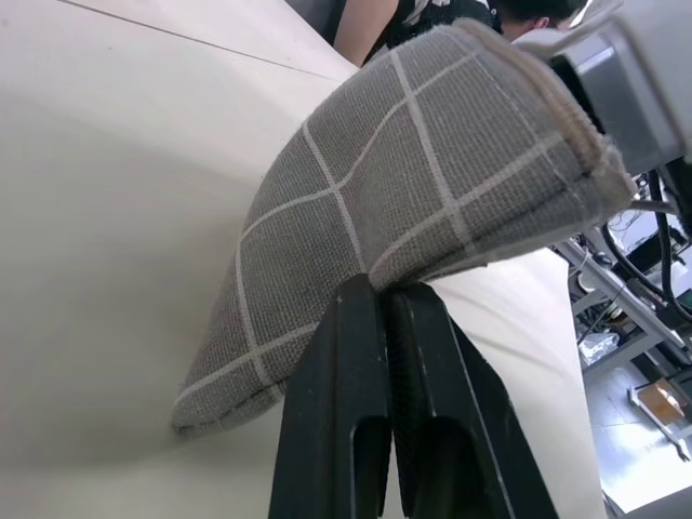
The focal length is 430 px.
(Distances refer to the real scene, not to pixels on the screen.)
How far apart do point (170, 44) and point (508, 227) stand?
0.311 metres

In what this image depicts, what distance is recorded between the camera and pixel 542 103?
0.259 feet

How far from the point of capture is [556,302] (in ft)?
1.567

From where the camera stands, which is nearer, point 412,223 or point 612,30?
point 412,223

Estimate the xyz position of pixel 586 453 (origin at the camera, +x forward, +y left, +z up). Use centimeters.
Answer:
(30.0, -17.3, -13.8)

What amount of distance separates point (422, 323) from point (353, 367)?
14mm

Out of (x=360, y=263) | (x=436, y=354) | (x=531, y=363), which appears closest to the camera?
(x=436, y=354)

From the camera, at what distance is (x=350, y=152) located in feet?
0.392

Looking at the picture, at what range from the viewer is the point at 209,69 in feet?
1.029

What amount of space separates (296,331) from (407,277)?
33mm

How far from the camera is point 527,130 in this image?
7.8cm

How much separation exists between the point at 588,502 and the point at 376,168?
0.276 m

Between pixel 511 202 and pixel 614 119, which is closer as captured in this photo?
pixel 511 202

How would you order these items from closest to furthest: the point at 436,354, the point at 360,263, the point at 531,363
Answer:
the point at 436,354 → the point at 360,263 → the point at 531,363

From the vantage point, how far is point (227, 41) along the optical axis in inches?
14.63

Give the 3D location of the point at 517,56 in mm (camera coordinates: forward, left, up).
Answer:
(92, -38, 45)

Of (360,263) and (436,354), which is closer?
(436,354)

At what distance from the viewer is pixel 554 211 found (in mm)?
73

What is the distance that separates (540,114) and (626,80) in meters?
0.066

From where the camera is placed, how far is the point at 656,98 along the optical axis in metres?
0.119

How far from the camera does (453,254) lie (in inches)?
3.10

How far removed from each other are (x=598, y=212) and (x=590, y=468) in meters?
0.293

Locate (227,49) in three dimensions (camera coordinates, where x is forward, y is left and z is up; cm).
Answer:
(36.2, 10.0, 18.1)
